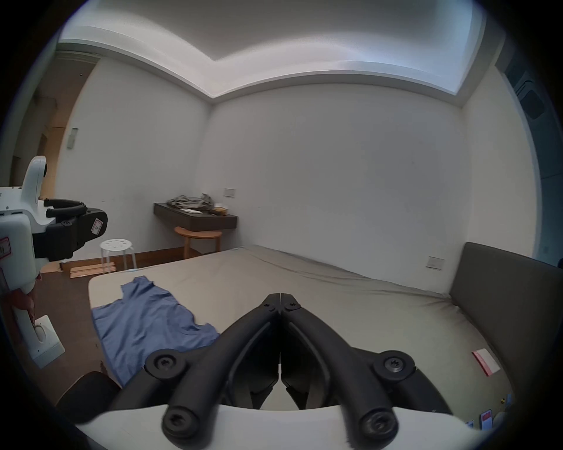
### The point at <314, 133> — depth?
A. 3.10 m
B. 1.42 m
B.

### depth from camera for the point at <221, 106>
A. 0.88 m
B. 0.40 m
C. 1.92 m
C.

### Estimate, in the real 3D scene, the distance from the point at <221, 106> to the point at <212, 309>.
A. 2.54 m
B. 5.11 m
A.

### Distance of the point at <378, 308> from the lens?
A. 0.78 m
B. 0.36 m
A.

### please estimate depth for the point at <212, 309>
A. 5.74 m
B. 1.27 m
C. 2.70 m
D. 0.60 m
D.

